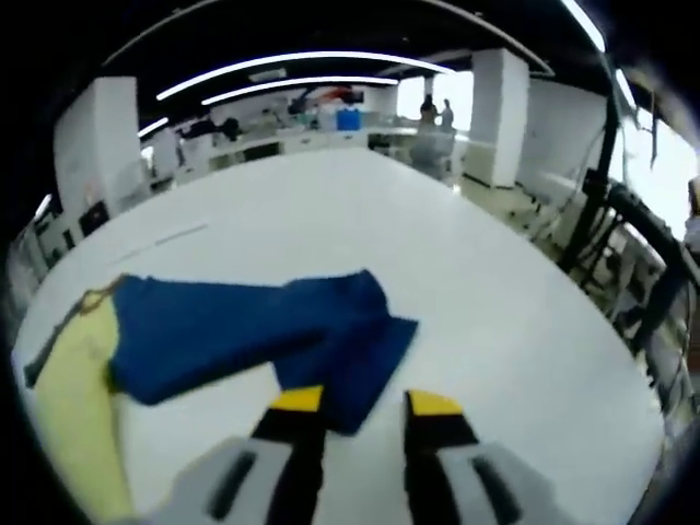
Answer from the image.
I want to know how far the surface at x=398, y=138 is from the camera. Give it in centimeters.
260.5 centimeters

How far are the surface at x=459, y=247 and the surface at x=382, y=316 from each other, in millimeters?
143 millimeters

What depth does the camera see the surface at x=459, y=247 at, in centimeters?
24.1 centimeters

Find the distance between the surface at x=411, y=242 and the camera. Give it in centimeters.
24.9 centimeters

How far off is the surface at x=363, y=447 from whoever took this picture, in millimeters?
100 millimeters

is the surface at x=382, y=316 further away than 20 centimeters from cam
No

